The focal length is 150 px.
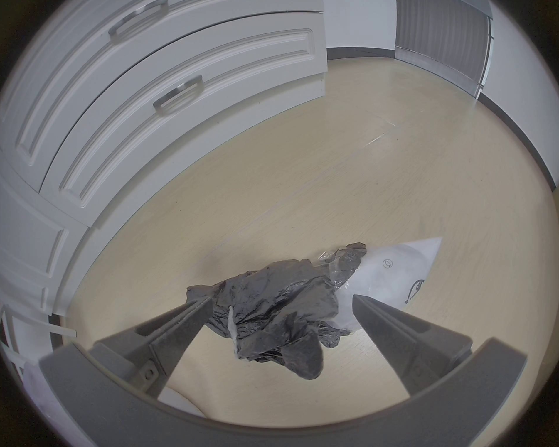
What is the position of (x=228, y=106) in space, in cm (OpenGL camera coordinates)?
(-11.6, 26.6, -28.3)

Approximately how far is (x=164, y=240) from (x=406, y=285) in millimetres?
371

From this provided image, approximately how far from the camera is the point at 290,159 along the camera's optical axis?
0.28 m

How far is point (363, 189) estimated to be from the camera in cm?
22.5

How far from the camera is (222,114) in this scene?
0.968 ft

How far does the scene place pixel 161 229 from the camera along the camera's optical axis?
0.27m

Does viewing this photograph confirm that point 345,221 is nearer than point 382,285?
No

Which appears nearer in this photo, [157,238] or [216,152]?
[157,238]

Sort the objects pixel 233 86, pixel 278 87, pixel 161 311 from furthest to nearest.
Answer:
pixel 278 87 > pixel 233 86 > pixel 161 311

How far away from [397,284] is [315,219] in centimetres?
13.8

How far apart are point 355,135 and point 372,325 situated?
355 mm

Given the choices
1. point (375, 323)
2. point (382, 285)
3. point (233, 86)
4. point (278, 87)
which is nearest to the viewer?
point (375, 323)

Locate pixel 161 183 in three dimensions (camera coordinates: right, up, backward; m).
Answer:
(-0.304, 0.103, -0.323)

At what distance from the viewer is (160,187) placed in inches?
12.97

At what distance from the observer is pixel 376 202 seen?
211 mm

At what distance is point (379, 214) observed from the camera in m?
0.20

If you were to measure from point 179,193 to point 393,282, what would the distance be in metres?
0.40

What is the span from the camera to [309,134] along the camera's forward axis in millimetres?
311

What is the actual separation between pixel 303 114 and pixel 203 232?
0.38 meters

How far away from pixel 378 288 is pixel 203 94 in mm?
418

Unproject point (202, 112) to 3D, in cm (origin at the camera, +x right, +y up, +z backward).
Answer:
(-16.8, 24.0, -26.2)

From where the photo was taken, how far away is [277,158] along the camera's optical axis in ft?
0.95

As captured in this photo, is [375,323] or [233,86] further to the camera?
[233,86]
